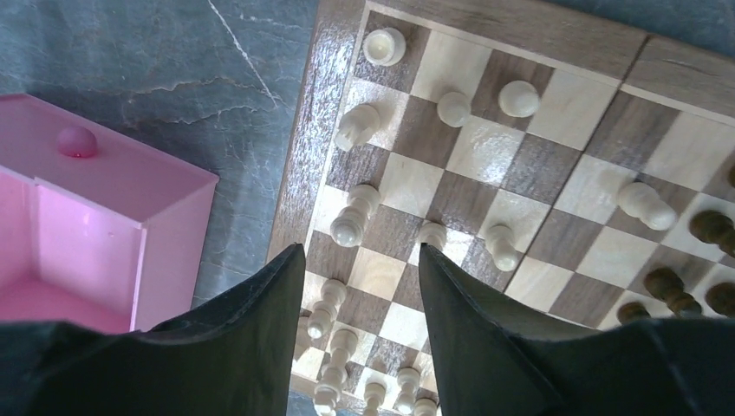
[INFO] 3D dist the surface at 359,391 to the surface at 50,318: 25.5 cm
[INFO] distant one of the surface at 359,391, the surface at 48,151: the surface at 359,391
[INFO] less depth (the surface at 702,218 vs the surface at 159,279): the surface at 702,218
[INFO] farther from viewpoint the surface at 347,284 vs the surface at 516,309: the surface at 347,284
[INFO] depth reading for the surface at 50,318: 29.9 cm
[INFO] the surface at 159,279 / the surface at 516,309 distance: 21.8 cm
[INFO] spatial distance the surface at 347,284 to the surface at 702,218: 19.0 cm
